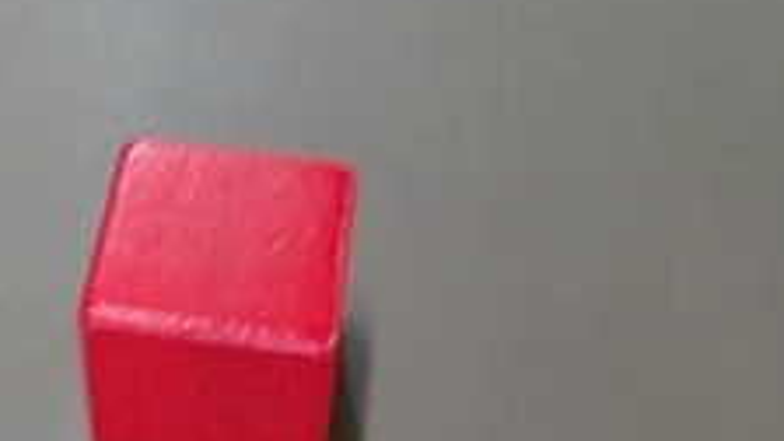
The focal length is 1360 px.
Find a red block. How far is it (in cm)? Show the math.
Position in the image: (222, 253)
Opposite edges: (86, 297), (339, 325)
Span in pixels = sqrt((339 - 86)^2 + (325 - 297)^2) = 255 px
True span ≈ 4.8 cm
Depth = focal length * true span / span in pixels = 1360 * 4.8 / 255 = 25.6 cm
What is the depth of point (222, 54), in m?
0.372
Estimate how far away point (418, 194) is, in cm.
34.2
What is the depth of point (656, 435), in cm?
29.8
